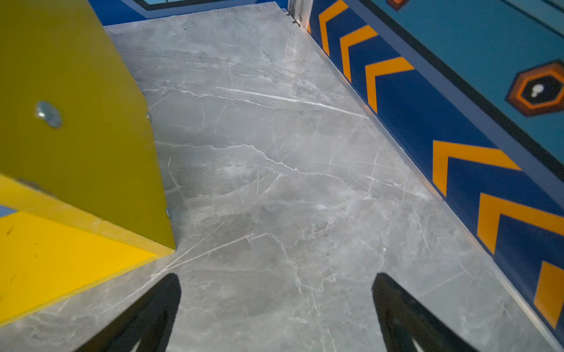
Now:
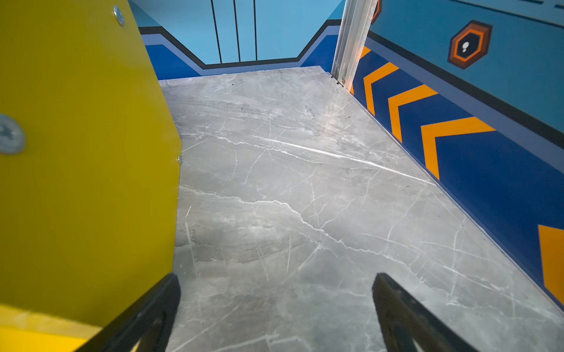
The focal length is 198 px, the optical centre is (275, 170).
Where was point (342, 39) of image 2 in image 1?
out of view
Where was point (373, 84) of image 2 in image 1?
[327, 23]
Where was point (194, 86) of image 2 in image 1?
[141, 33]
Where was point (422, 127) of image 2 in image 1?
[366, 66]
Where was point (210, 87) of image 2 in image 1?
[161, 34]
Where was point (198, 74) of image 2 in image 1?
[143, 17]
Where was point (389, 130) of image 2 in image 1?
[341, 70]
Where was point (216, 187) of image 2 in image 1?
[189, 138]
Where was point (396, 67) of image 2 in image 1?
[346, 5]
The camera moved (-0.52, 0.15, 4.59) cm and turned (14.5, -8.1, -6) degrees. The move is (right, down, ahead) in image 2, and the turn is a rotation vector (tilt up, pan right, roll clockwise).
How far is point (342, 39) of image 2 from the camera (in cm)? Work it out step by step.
Same point in image 1: out of view, so can't triangulate
Depth by eye ≈ 41.6 cm
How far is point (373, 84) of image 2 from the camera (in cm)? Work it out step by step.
Same point in image 1: (327, 23)
Lens distortion: small, but non-square pixels can throw off triangulation
Depth by eye ≈ 39.6 cm
